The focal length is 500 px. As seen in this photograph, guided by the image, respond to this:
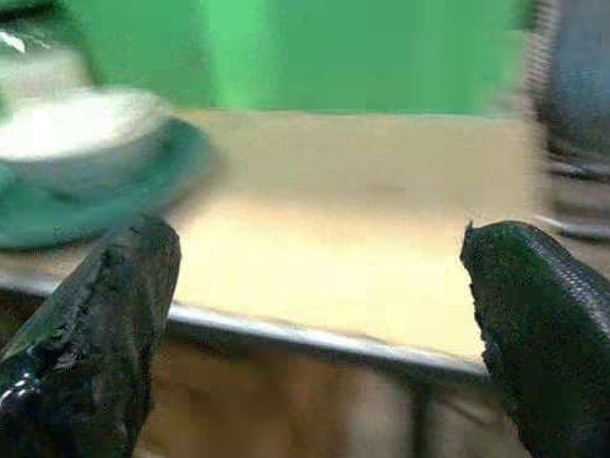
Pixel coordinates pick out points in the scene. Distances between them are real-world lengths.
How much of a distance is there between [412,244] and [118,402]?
11.23 inches

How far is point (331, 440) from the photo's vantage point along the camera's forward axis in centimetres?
89.5

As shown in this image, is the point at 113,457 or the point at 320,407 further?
the point at 320,407

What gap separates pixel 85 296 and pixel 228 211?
327 mm

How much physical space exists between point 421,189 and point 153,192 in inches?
8.39

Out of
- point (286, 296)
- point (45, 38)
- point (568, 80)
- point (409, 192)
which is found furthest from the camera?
point (568, 80)

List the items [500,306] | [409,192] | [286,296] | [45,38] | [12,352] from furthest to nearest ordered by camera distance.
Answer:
[45,38], [409,192], [286,296], [500,306], [12,352]

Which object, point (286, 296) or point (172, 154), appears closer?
point (286, 296)

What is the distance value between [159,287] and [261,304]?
8.43 inches

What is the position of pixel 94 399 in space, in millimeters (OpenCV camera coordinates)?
(-27, 22, 65)

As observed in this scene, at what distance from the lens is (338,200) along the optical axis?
0.395m

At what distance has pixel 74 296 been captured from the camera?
0.067 m

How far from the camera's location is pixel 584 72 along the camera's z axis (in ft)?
2.326

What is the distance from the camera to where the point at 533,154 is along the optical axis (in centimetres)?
42.8

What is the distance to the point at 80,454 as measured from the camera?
6.3 cm

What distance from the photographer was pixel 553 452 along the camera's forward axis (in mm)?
73

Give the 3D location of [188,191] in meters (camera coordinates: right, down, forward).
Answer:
(-0.101, -0.032, 0.423)

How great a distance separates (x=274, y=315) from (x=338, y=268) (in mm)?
56

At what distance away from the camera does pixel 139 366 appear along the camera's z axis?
0.252ft

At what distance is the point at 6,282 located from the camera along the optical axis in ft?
1.113

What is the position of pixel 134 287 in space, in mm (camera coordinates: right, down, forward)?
(-26, 9, 76)

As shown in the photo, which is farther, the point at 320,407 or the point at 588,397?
the point at 320,407
